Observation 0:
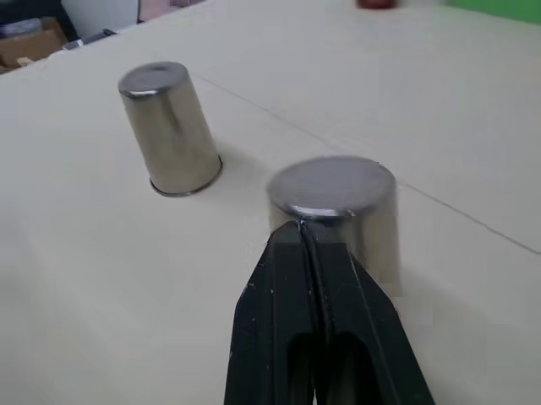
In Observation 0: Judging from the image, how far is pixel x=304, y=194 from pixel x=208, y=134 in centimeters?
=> roughly 13.6 cm
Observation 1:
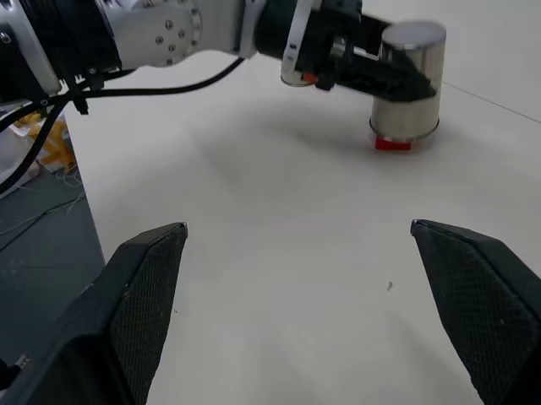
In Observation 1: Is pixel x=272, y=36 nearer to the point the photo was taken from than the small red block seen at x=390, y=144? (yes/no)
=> yes
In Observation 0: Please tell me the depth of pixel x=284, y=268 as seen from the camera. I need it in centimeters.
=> roughly 7.0 cm
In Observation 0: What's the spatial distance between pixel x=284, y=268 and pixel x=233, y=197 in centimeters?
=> roughly 16.9 cm
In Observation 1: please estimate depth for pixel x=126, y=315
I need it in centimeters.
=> roughly 6.2 cm
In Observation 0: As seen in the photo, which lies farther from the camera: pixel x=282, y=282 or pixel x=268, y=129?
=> pixel x=268, y=129
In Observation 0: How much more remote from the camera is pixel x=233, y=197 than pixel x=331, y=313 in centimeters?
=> roughly 17.6 cm
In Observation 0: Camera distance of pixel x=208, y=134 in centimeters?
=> roughly 23.5 cm
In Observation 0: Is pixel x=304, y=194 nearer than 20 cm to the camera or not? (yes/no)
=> yes
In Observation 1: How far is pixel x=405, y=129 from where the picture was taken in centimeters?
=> roughly 27.4 cm
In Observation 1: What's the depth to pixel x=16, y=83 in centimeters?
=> roughly 20.2 cm
